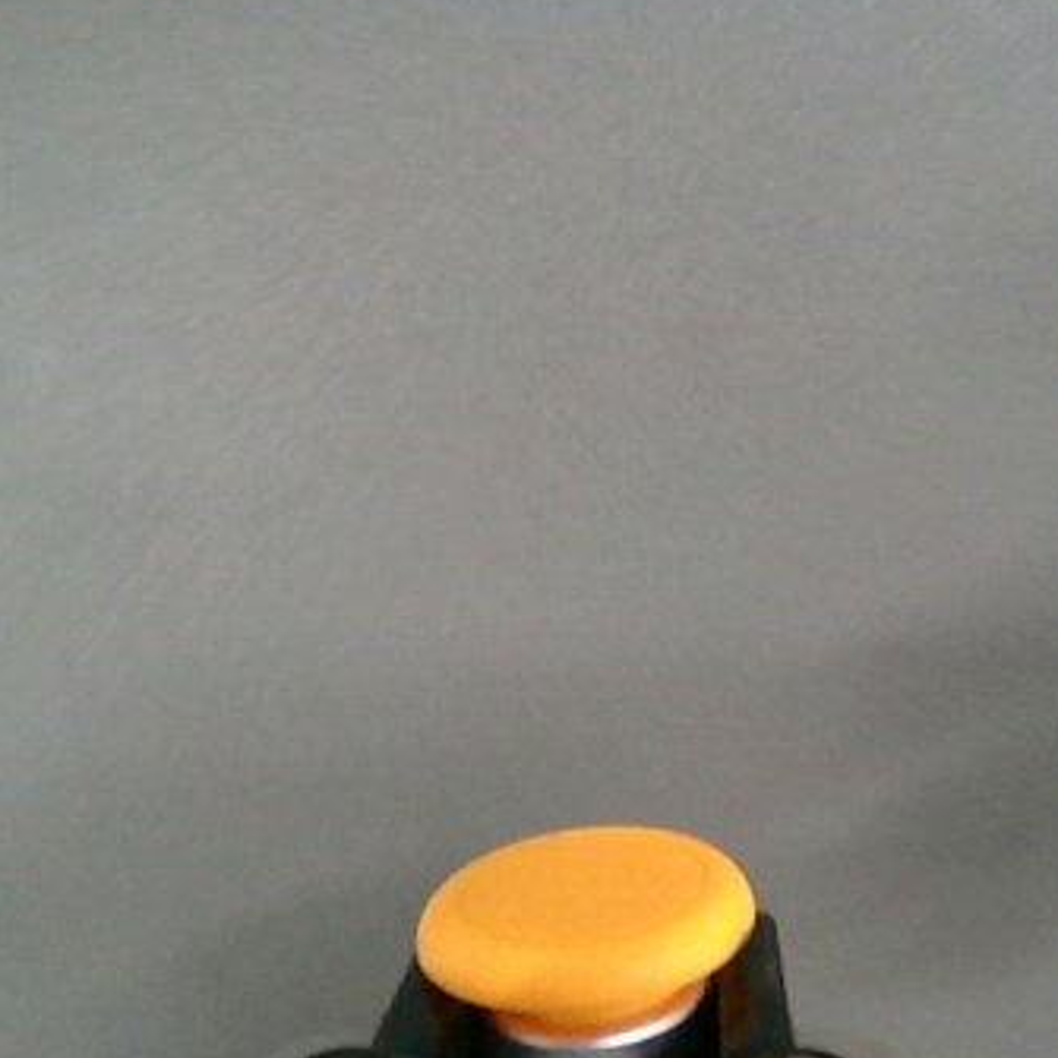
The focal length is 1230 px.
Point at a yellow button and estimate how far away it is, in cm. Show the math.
Position in the image: (573, 930)
Opposite edges: (418, 933), (750, 933)
Span in pixels = 750 - 418 = 332 px
Actual span: about 3.8 cm
Depth = focal length * actual span / span in pixels = 1230 * 3.8 / 332 = 14.1 cm
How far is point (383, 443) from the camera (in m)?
0.251
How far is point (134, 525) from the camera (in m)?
0.256
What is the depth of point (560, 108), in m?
0.236
